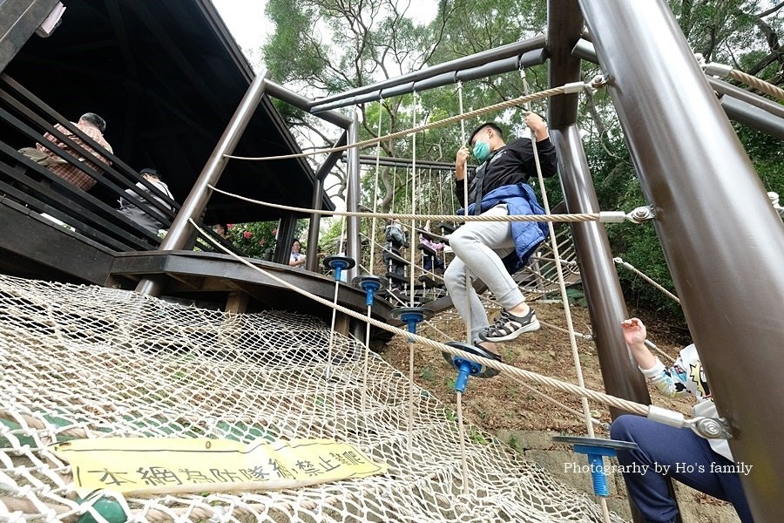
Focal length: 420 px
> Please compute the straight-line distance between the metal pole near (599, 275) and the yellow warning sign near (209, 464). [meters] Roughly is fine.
About 2.04m
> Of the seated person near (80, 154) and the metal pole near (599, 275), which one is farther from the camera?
The seated person
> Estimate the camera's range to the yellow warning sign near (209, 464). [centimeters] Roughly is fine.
About 133cm
